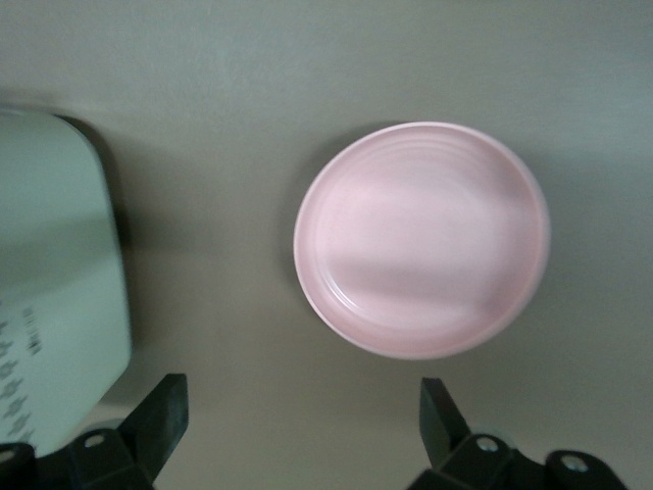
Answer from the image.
[INFO] camera depth of the spot at pixel (78, 179): 11.2 in
[INFO] deeper of the spot at pixel (439, 226) and the spot at pixel (65, 219): the spot at pixel (439, 226)
[INFO] farther item, the spot at pixel (143, 145) vs the spot at pixel (488, 387): the spot at pixel (488, 387)
[INFO] d(the spot at pixel (439, 226), the spot at pixel (488, 387)): 6.8 in
